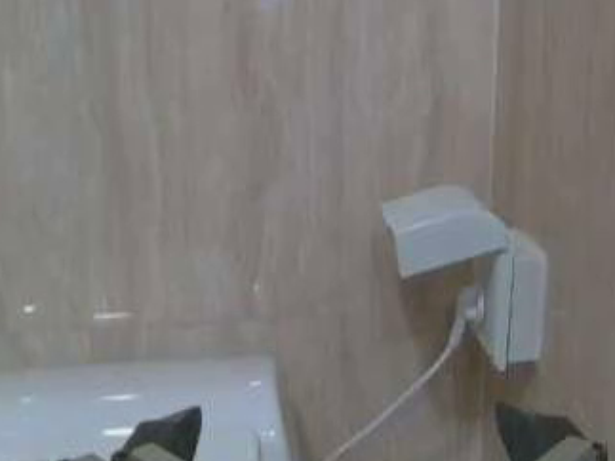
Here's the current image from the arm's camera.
Q1. closer to camera: the spot at (478, 433) or the spot at (612, 35)?
A1. the spot at (612, 35)

Q2. What's the distance from my viewpoint to the spot at (330, 141), in m? Round it.
A2. approx. 0.72 m

Q3. How far are the spot at (84, 353) and the spot at (612, 35) from each other, in m? Round it.
A3. approx. 0.61 m

Q4. what is distance of the spot at (379, 6) to the camera
Give it in m. Round it.
A4. approx. 0.71 m

Q5. How far does the camera sit from the spot at (136, 119), in m? Round it.
A5. approx. 0.70 m

